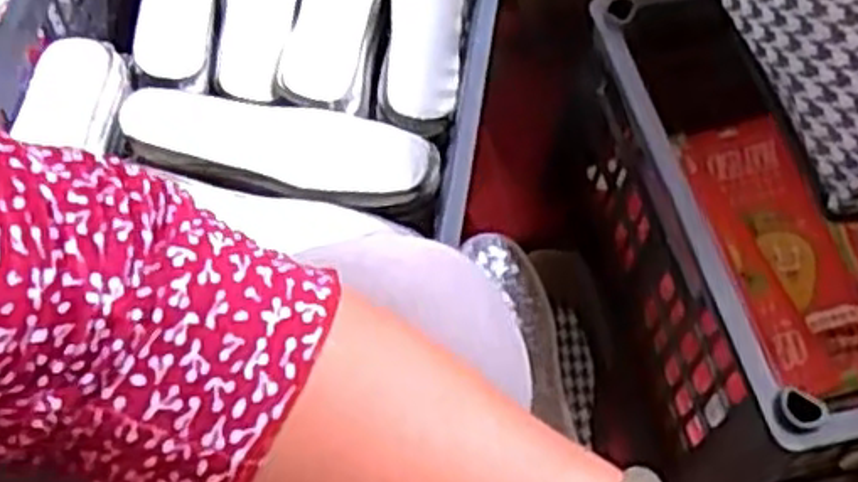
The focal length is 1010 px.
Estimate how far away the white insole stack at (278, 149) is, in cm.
76.1
